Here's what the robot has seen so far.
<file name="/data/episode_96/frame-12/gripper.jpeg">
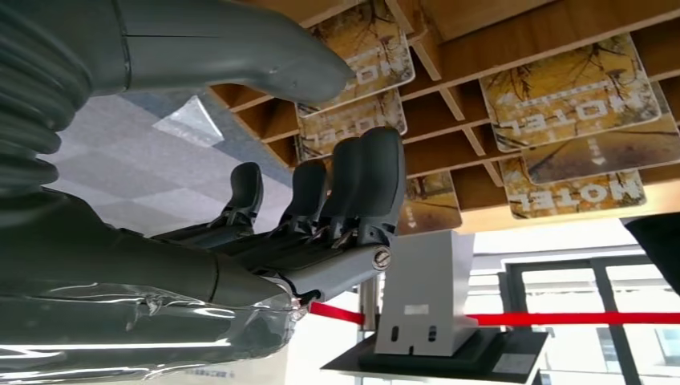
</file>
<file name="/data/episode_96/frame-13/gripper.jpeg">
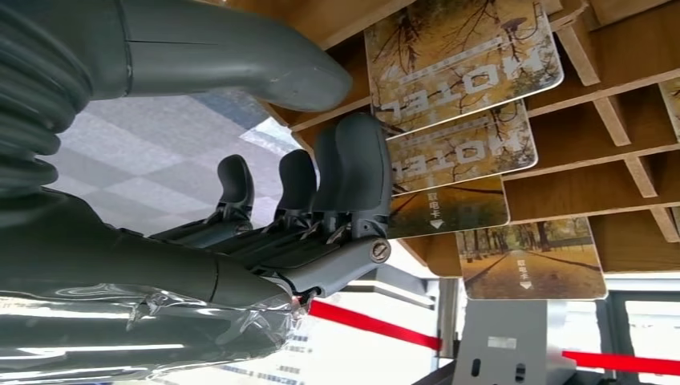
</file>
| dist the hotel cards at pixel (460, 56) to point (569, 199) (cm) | 8.8 |
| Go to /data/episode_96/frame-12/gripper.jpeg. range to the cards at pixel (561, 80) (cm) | 18.9 |
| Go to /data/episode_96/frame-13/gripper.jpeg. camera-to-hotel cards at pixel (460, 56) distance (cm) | 13.0 |
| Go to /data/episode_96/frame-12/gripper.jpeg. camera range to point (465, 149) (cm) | 23.2 |
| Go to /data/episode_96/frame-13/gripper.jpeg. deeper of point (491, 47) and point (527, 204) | point (527, 204) |
